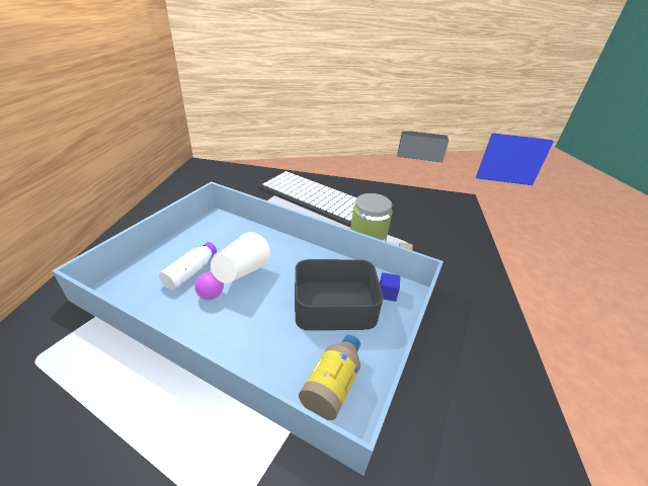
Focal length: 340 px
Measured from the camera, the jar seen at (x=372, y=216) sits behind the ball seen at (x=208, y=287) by 10 centimeters.
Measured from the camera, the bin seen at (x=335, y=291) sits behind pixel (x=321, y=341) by 10 centimeters.
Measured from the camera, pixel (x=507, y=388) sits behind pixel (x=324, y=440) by 11 centimeters.
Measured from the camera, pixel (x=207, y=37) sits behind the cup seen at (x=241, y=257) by 174 centimeters.
